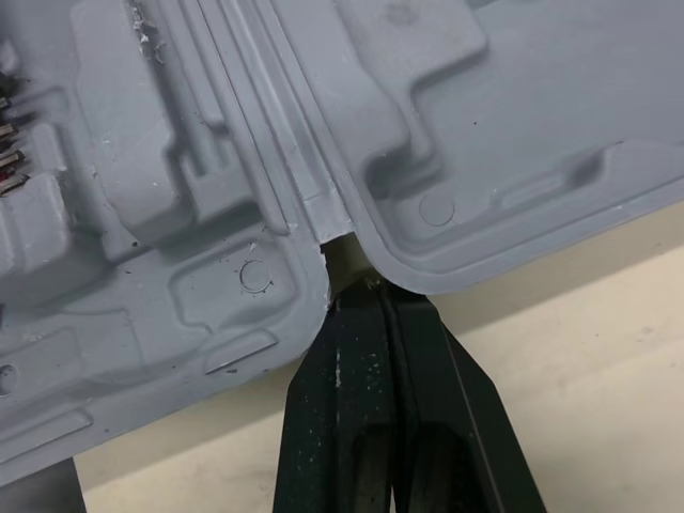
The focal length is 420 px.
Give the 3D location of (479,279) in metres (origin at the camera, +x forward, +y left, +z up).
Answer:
(0.079, -0.026, -0.004)

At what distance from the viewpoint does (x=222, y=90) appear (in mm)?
89

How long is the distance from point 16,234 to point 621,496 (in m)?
0.148

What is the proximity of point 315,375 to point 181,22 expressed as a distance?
84 mm

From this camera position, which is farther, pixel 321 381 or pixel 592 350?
pixel 592 350

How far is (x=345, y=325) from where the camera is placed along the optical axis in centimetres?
7.3

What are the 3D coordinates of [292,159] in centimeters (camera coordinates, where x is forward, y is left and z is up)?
(8.5, 1.0, 2.0)

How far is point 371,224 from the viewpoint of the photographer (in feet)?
0.266

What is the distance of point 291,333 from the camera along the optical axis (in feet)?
0.267

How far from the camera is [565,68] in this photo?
96 millimetres

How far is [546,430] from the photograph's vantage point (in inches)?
3.78

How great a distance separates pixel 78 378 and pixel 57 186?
0.045 metres

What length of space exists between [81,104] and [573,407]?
135mm

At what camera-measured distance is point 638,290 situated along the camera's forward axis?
98 mm

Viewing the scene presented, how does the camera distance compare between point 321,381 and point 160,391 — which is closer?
point 321,381

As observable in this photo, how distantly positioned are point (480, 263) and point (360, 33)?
0.060 m

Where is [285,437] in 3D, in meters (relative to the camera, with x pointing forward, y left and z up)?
(0.058, 0.008, -0.025)

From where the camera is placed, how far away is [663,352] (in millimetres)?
97

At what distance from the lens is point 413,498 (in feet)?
0.200

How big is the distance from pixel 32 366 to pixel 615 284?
142mm
